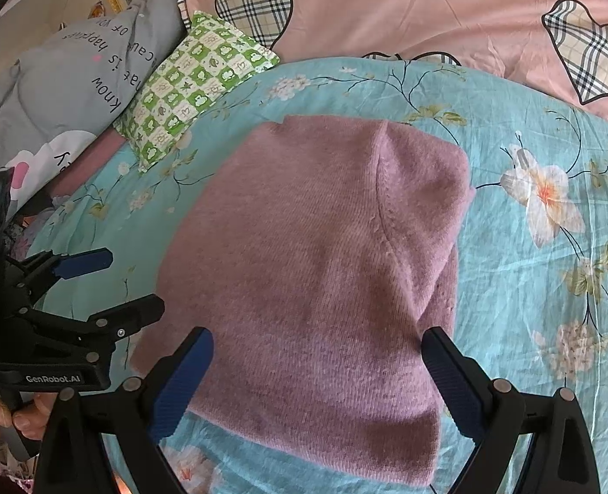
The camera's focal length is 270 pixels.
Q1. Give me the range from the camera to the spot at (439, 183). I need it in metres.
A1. 0.172 metres

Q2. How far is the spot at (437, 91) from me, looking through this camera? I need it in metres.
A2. 0.267 metres

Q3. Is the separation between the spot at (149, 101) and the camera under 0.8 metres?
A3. Yes

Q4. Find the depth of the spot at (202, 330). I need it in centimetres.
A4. 9.8 centimetres

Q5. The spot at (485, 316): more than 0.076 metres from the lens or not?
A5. Yes

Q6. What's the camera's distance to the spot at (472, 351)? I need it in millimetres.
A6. 148 millimetres

